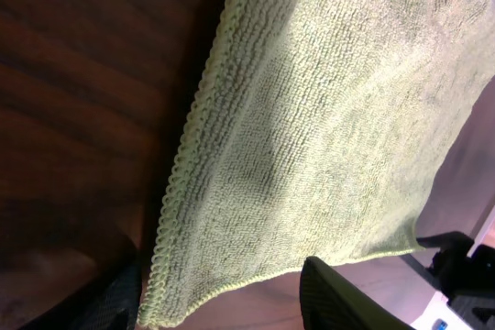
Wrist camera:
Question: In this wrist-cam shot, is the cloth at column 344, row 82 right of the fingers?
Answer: Yes.

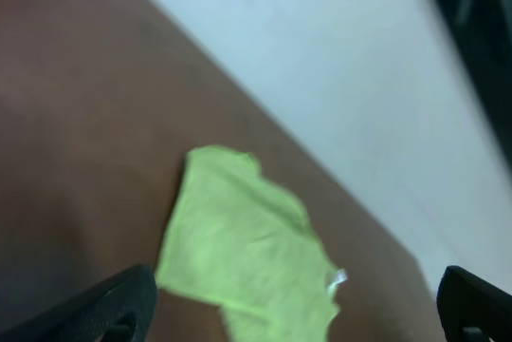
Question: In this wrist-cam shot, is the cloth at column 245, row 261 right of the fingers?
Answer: No.

